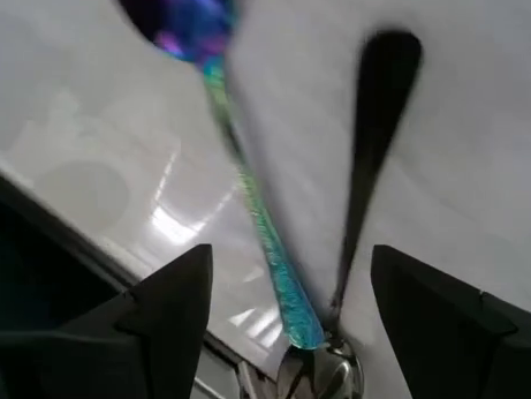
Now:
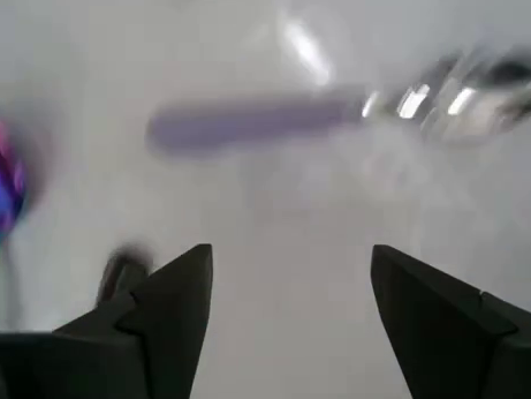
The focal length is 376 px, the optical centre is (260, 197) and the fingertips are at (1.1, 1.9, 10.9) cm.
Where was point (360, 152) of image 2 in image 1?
out of view
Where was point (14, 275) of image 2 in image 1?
[246, 97]
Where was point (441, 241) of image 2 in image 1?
out of view
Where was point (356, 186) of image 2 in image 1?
out of view
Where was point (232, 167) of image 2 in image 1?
out of view
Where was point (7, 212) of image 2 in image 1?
[219, 25]
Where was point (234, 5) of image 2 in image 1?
out of view
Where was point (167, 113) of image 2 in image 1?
out of view
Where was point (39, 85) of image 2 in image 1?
out of view
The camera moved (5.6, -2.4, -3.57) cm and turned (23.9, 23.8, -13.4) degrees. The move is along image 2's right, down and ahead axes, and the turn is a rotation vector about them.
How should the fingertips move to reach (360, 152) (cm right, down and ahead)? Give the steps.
Match in image 1: out of view, so can't triangulate
Depth by eye ≈ 16.3 cm
Right of the camera = (x - centre x) × depth / focal length = (360 - 260) × 16.3 / 376 = 4.3 cm
Down from the camera = (y - centre y) × depth / focal length = (152 - 197) × 16.3 / 376 = -2.0 cm
From the fingertips = (right, down, depth) - fingertips = (4.3, -2.0, 16.3) - (1.1, 1.9, 10.9) = (3.2, -3.9, 5.4) cm
Between the fingers? no
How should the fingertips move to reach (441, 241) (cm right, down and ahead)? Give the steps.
Match in image 1: out of view, so can't triangulate
Depth by eye ≈ 16.4 cm
Right of the camera = (x - centre x) × depth / focal length = (441 - 260) × 16.4 / 376 = 7.9 cm
Down from the camera = (y - centre y) × depth / focal length = (241 - 197) × 16.4 / 376 = 1.9 cm
From the fingertips = (right, down, depth) - fingertips = (7.9, 1.9, 16.4) - (1.1, 1.9, 10.9) = (6.8, 0.0, 5.5) cm
Between the fingers? no
